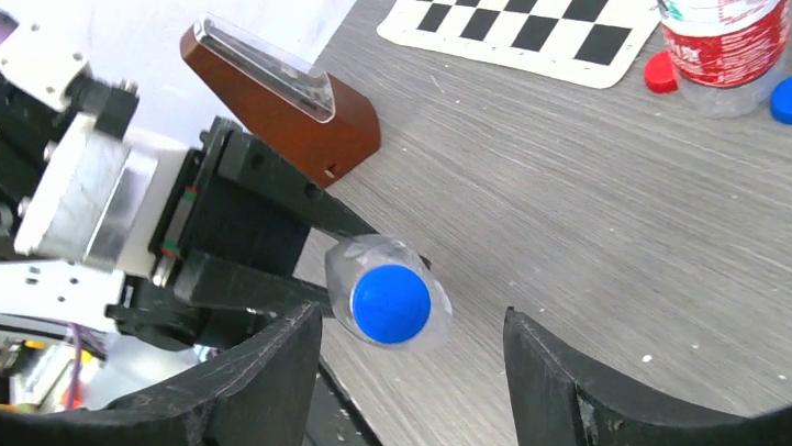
Prompt: Suppose someone exchanges the positions of the blue cap at (391, 302) and the red cap at (660, 70); where would the blue cap at (391, 302) sit relative to the red cap at (660, 70) in the photo, right or left?
1) left
2) right
Response: 2)

Prompt: Which side of the image, left or right, is farther from the red cap at (660, 70)?
1) right
2) left
Response: 2)

Prompt: If the image is turned a quarter turn clockwise, does the blue cap at (391, 302) end up higher or lower than the bottle at (725, 33)?
1) higher
2) lower
Response: 1)

Prompt: If you stood in front of the camera looking at it, would the bottle at (725, 33) be on your left?
1) no
2) yes
Response: 2)

Prompt: If the camera focused exactly on the blue cap at (391, 302), would the red cap at (660, 70) be blurred because it lies behind the focus or in front of the focus?
1) behind the focus
2) in front of the focus
Response: 1)

